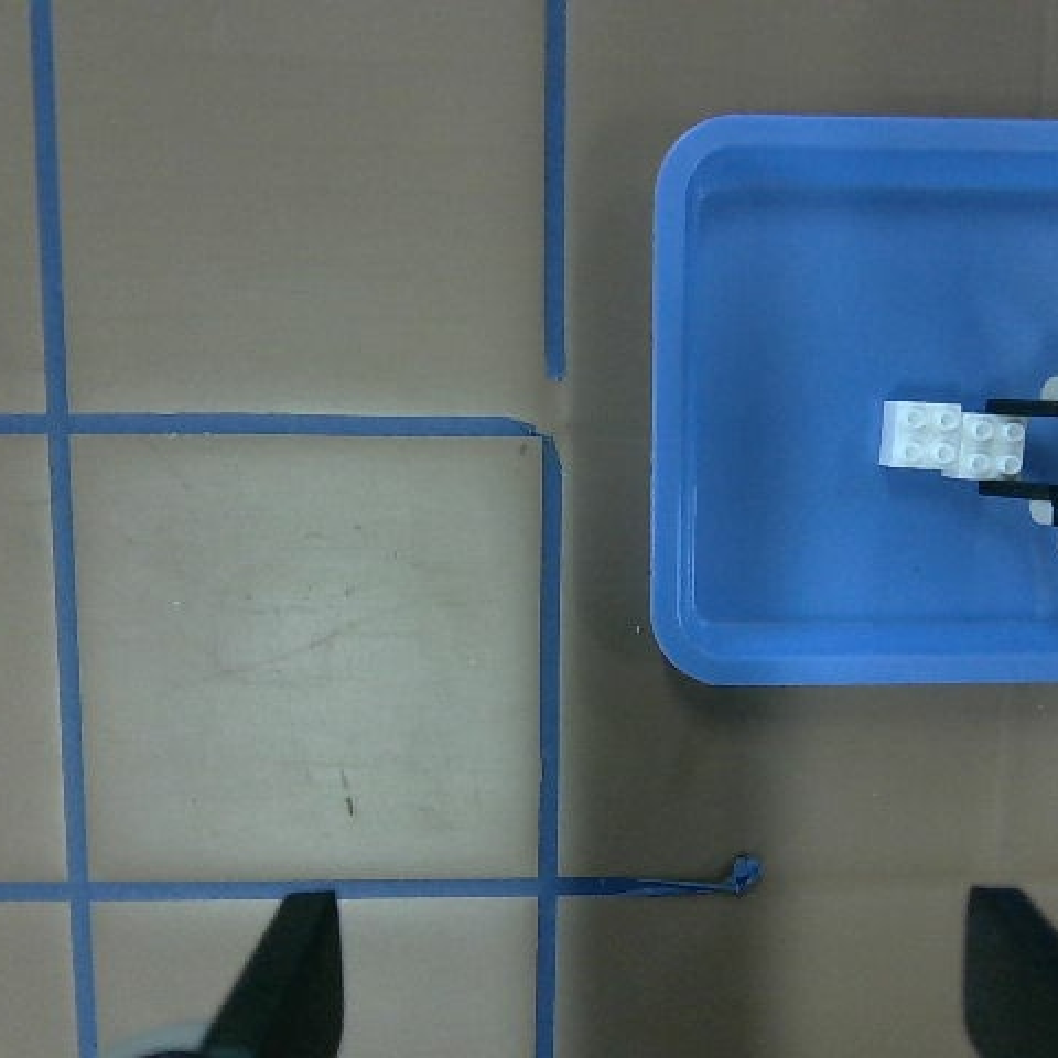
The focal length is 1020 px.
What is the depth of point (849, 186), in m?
0.497
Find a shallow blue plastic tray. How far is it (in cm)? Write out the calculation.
Position in the image: (794, 329)
Endpoints: (965, 120), (965, 679)
Size in pixels = 679 − 120 = 559 px
True size ≈ 26.4 cm
Depth = focal length × true size / size in pixels = 1020 × 26.4 / 559 = 48.2 cm
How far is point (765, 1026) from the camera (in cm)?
55.1
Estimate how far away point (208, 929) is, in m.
0.530
